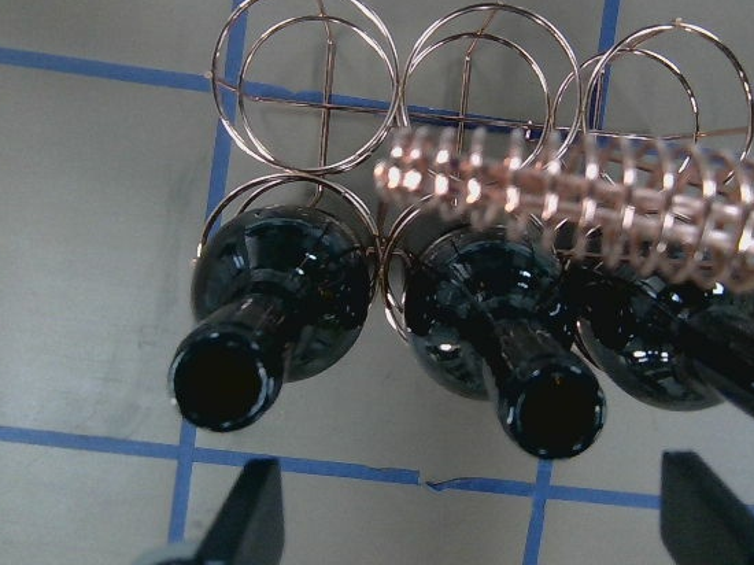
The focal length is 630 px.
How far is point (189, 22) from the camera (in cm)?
39.4
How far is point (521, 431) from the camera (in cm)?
16.4
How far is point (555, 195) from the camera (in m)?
0.126
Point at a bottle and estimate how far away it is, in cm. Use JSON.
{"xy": [281, 283], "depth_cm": 21.9}
